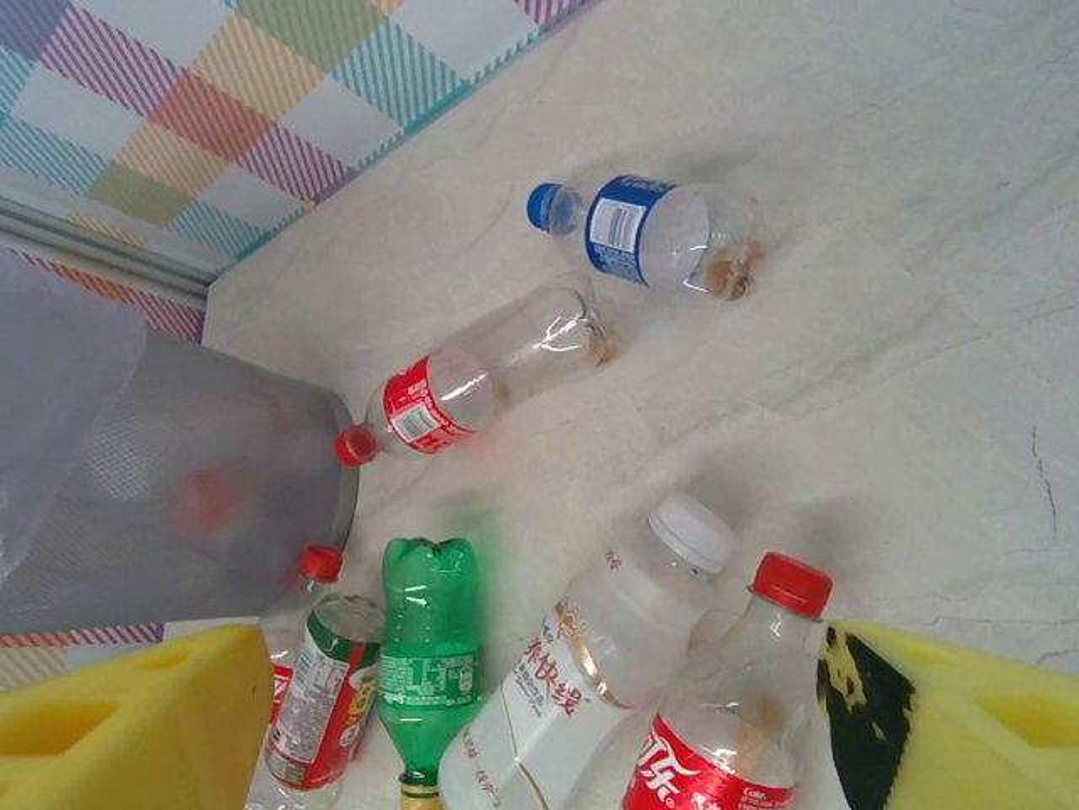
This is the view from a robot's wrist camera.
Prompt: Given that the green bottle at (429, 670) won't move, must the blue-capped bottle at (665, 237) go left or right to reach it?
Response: left

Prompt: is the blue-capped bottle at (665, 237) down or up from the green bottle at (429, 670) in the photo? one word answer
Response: up

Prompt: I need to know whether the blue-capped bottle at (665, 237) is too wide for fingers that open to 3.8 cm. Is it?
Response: yes

